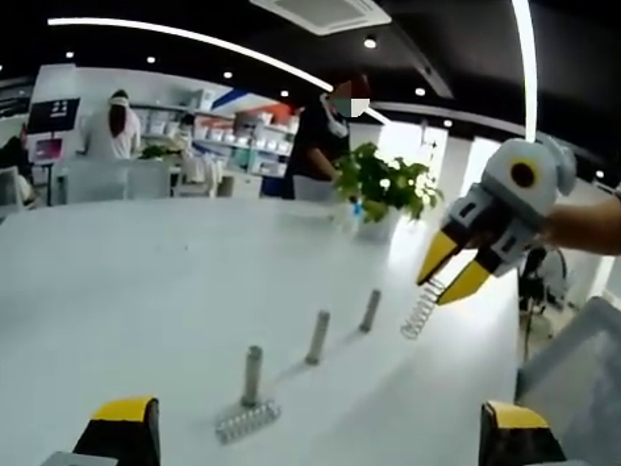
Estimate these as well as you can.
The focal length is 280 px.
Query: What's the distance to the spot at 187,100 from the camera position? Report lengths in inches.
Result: ~168.1 in.
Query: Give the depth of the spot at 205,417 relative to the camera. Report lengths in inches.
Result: ~6.7 in.
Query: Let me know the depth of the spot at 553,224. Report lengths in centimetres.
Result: ~23.0 cm.
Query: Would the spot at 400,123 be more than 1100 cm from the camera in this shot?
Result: Nope.
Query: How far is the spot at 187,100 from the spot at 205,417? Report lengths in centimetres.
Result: ~528.8 cm.
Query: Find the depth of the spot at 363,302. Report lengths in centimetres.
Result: ~43.5 cm.
